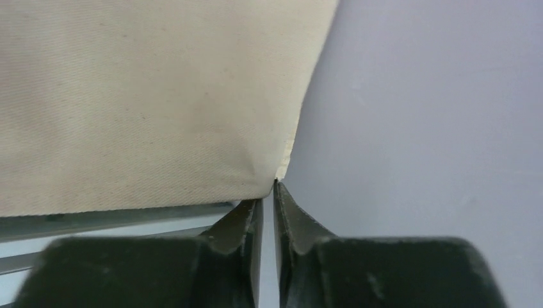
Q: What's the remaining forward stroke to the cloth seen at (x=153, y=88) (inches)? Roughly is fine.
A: 1 in
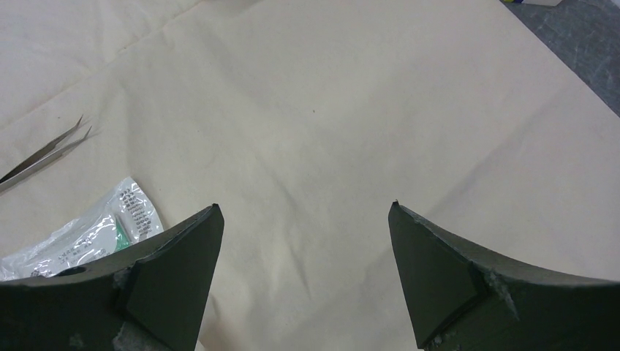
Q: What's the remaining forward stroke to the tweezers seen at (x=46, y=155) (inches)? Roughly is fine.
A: 4 in
